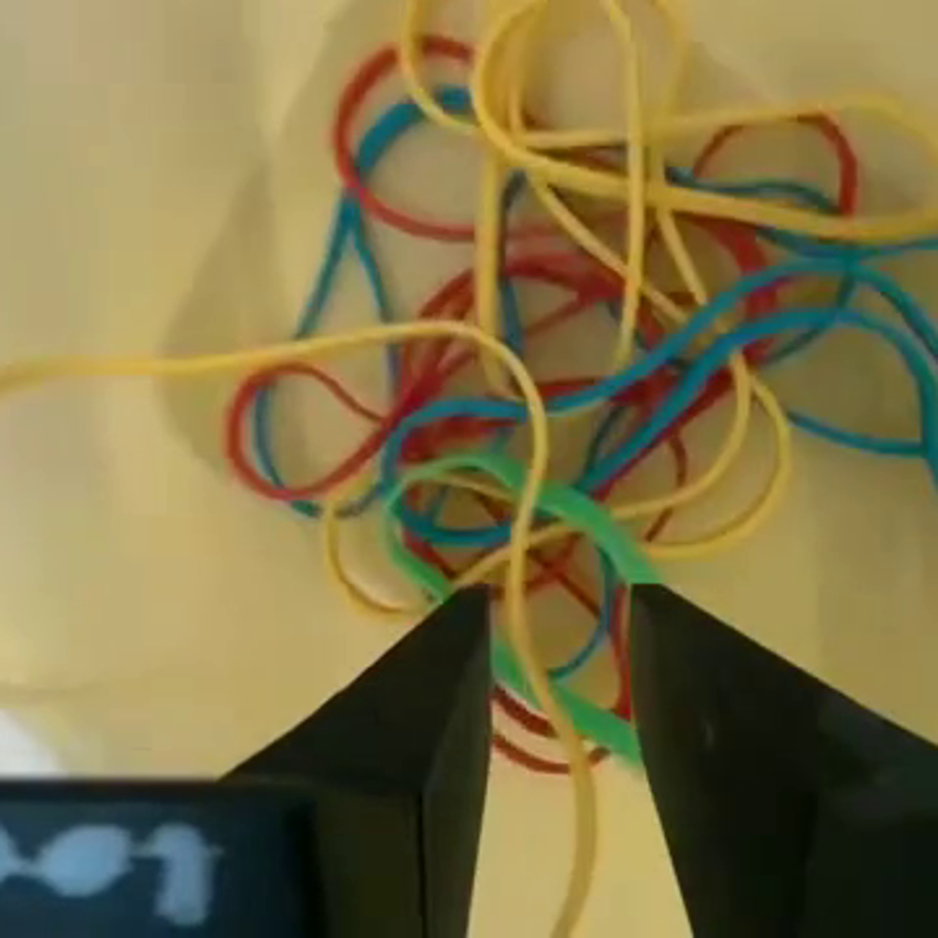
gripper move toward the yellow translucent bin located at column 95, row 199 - 0.083 m left, 0.051 m up, 0.067 m forward
